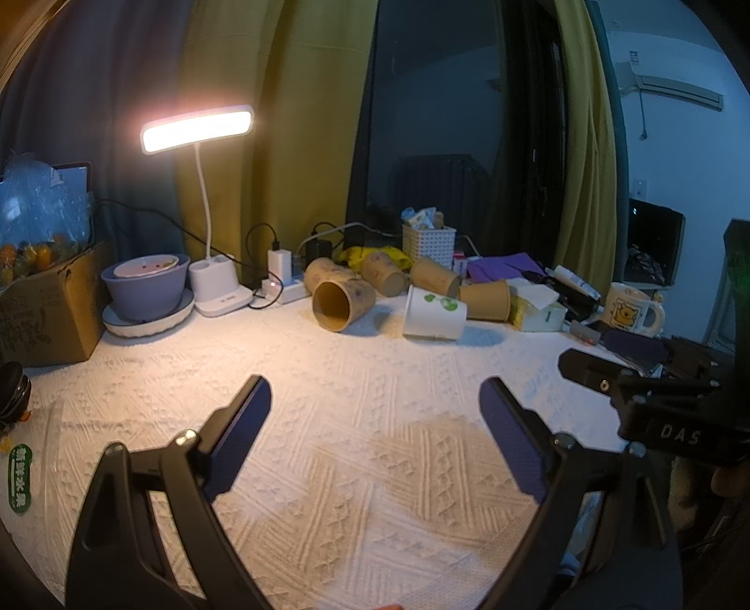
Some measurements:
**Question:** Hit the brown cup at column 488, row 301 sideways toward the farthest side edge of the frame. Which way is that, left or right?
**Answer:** Left.

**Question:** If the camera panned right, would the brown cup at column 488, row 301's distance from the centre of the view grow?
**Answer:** No.

